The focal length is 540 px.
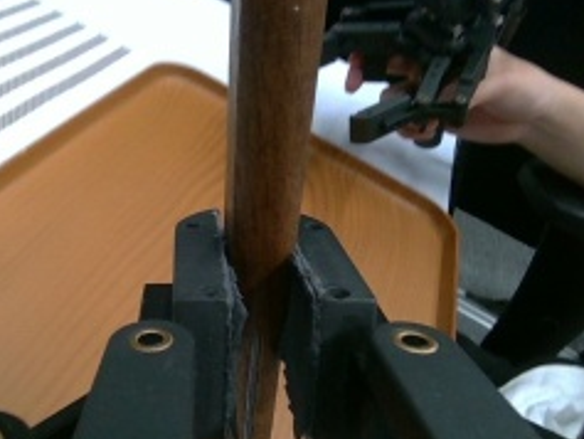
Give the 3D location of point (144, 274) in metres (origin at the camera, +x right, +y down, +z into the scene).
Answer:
(-0.077, 0.029, 0.272)

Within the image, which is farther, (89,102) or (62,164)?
(89,102)

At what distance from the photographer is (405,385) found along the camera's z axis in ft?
0.211

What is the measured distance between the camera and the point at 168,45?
0.473 m

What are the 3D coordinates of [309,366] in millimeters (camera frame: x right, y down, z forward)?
(2, 22, 83)

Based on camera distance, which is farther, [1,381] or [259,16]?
[1,381]

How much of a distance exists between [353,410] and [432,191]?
415 millimetres

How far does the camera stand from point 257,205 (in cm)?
8.7

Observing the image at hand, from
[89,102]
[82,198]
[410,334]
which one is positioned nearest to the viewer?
[410,334]

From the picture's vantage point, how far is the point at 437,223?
1.430 ft

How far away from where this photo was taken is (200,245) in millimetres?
95

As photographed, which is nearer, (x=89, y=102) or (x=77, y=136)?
(x=77, y=136)

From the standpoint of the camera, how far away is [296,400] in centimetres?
8.8

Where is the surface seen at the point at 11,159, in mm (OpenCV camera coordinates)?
(-152, -33, 271)

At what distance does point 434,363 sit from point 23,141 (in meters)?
0.304

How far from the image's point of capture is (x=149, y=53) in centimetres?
44.8

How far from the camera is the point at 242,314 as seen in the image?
0.085 metres

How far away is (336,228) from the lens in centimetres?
37.6

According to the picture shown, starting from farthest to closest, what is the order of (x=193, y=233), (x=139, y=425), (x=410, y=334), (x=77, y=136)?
(x=77, y=136) > (x=193, y=233) > (x=410, y=334) > (x=139, y=425)

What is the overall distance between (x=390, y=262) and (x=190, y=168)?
0.487 feet

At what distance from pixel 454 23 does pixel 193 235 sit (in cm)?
33.3

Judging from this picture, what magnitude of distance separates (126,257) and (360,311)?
0.217 meters

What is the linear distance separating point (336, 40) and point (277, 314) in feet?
1.140
